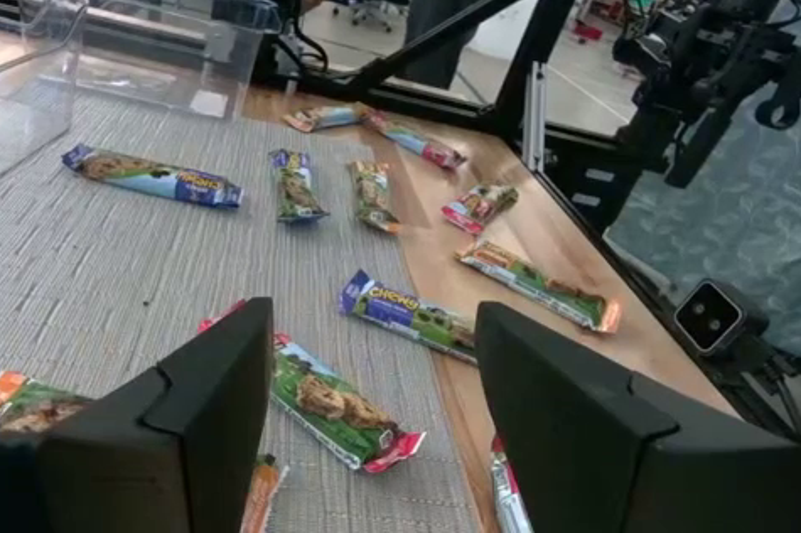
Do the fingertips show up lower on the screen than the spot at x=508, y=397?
Nope
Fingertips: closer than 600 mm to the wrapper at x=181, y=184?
Yep
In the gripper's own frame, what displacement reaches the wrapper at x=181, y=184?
Left 131 mm, down 53 mm, forward 314 mm
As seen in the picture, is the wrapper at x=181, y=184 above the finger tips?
Yep
